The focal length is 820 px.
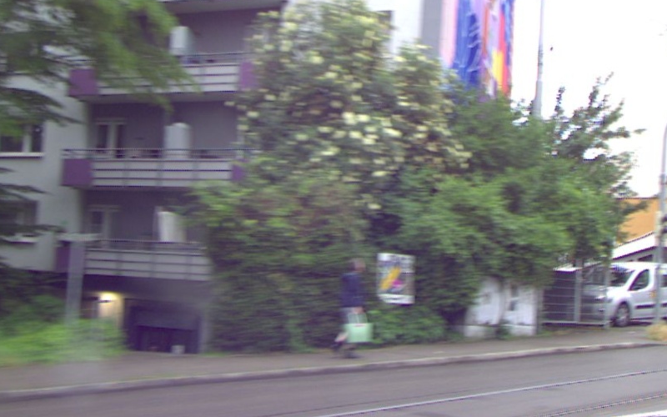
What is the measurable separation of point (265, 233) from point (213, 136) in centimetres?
1100

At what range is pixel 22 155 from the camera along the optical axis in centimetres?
2723

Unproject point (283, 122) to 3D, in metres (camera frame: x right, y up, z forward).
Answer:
(-1.17, 1.88, 18.90)

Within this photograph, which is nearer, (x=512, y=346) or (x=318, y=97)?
(x=512, y=346)

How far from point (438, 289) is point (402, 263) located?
1069 millimetres

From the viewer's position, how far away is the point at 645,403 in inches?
366

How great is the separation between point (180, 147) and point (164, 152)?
48cm

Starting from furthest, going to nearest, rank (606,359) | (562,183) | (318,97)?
(562,183) > (318,97) > (606,359)

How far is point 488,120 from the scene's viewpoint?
20.7 m

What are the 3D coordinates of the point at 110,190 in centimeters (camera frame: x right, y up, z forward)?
(-719, 55, 2637)

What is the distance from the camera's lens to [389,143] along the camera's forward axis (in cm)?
1807

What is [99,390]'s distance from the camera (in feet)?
35.0

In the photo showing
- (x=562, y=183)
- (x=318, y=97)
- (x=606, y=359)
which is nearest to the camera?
(x=606, y=359)

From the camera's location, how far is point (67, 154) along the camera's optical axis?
25837mm

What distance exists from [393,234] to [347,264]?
3.50 m

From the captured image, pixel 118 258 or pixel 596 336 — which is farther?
pixel 118 258

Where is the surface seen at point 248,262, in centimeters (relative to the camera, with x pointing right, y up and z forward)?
(-156, -95, 1500)

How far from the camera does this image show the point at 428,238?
17.5m

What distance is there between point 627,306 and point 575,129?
501 cm

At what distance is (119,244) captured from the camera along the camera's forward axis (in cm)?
2487

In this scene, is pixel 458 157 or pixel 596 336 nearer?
pixel 596 336

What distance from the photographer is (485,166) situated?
68.6ft

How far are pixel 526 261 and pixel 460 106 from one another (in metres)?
3.97
